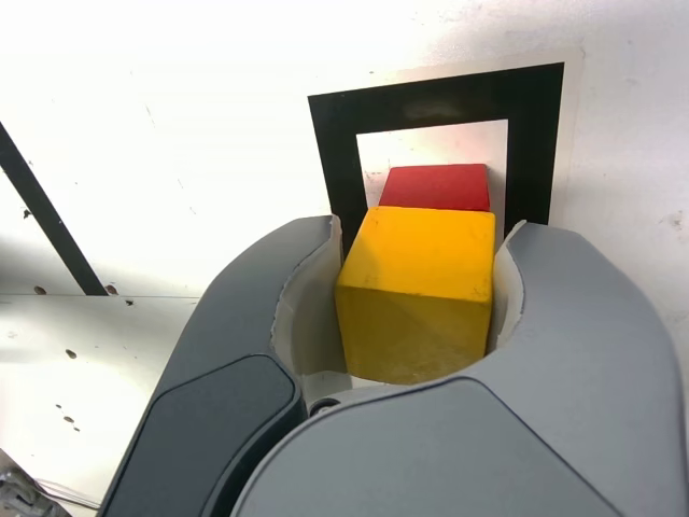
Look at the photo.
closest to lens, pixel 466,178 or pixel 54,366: pixel 466,178
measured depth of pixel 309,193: 8.0 in
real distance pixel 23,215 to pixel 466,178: 10.3 in
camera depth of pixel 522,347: 2.7 in
